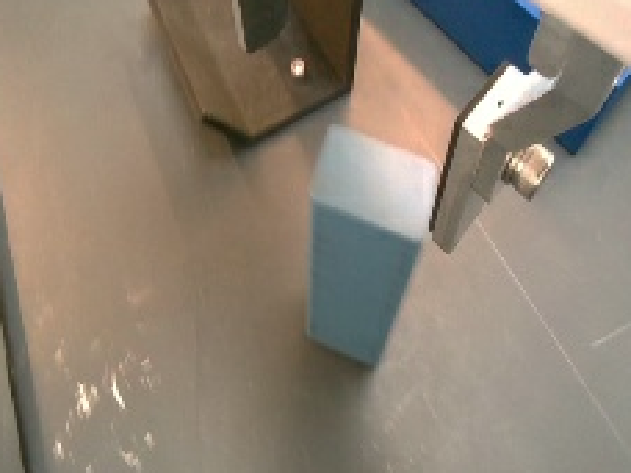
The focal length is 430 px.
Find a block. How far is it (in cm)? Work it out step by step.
Pixel: (369, 200)
Opposite edges: (314, 230), (413, 268)
Size in the image = √((413 - 314)² + (268 - 230)²) = 106 px
Real size ≈ 3.6 cm
Depth = focal length × real size / size in the image = 430 × 3.6 / 106 = 14.6 cm
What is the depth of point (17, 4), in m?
0.32
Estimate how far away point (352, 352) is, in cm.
22.1
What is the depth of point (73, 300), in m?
0.23
